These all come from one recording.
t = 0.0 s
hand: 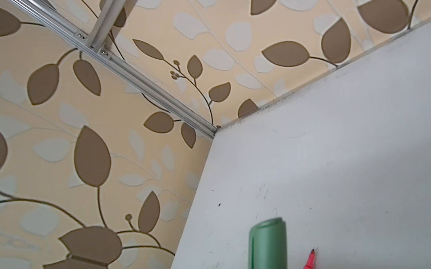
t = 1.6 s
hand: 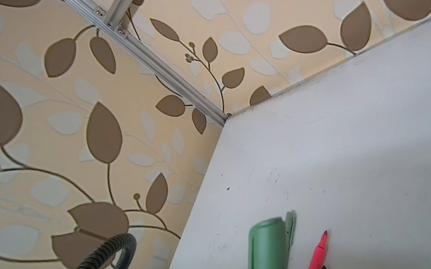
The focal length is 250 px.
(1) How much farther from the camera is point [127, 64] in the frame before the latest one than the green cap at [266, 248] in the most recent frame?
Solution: 28.9 inches
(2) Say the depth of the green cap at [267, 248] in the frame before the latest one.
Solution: 3.4 inches
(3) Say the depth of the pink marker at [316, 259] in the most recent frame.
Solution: 12.7 inches
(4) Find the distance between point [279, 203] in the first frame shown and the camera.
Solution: 18.4 inches
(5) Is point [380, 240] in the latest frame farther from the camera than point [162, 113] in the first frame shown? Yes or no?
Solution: no
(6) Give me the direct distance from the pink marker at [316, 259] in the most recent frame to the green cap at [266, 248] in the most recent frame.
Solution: 11.7 inches
